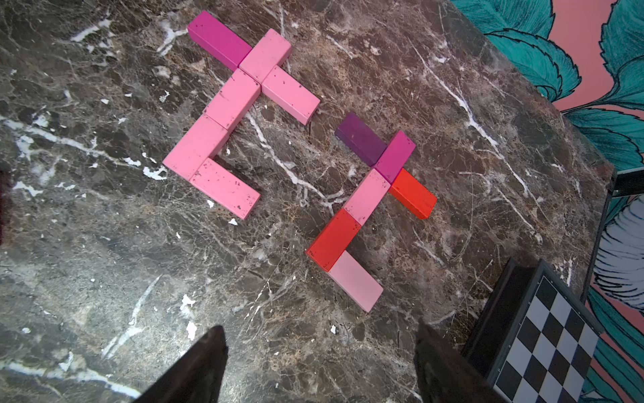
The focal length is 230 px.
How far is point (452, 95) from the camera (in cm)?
33.3
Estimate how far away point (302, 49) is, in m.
0.280
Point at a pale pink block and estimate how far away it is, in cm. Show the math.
Position in the image: (280, 87)
Opposite edges: (267, 76), (313, 112)
Apparent size = √((313 - 267)² + (112 - 76)²) = 58 px
Physical size ≈ 6.1 cm
Distance = focal length × physical size / apparent size = 230 × 6.1 / 58 = 24.2 cm
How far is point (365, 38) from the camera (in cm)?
30.7
